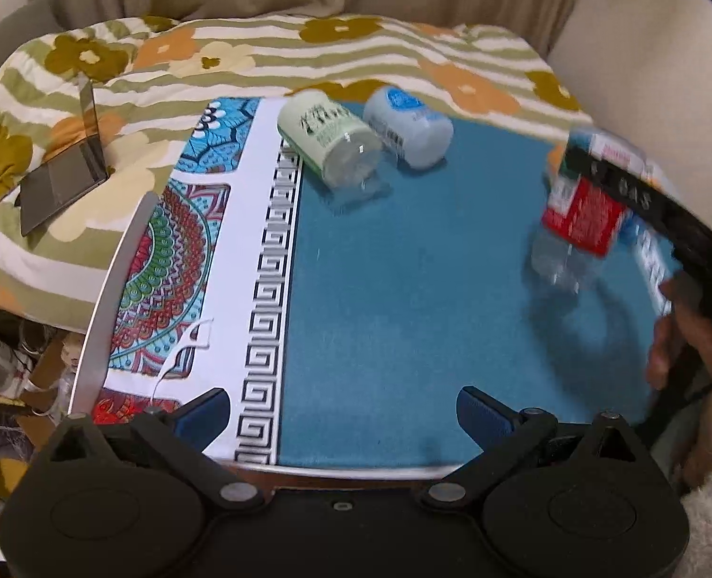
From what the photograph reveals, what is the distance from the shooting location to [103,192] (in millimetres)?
503

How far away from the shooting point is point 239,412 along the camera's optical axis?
0.200m

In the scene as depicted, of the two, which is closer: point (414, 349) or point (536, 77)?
point (414, 349)

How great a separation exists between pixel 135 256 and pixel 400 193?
0.230 m

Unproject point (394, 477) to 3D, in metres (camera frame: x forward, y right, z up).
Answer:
(0.186, 0.023, -0.111)

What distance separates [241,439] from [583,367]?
0.265 meters

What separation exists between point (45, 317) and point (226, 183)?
1.823 ft

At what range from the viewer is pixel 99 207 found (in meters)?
0.492

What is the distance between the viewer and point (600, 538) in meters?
0.037

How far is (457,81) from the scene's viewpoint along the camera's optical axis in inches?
30.64

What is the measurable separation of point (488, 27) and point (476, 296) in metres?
1.376

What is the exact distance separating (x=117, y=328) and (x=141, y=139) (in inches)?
23.14

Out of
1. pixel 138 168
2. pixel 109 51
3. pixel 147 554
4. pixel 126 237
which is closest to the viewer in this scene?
pixel 147 554

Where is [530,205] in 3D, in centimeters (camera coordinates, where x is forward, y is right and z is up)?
(32.9, 18.2, 8.9)

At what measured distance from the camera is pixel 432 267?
27.5 cm

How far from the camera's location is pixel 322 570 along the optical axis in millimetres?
40

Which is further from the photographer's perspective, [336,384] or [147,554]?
[336,384]

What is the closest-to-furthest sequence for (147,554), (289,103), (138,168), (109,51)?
1. (147,554)
2. (289,103)
3. (138,168)
4. (109,51)

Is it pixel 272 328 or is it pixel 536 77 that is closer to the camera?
pixel 272 328

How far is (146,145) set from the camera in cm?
57.6

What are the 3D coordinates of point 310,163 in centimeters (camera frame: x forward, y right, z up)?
(27.9, -3.7, 10.4)

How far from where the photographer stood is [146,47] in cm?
83.7

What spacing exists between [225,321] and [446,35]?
1.300m
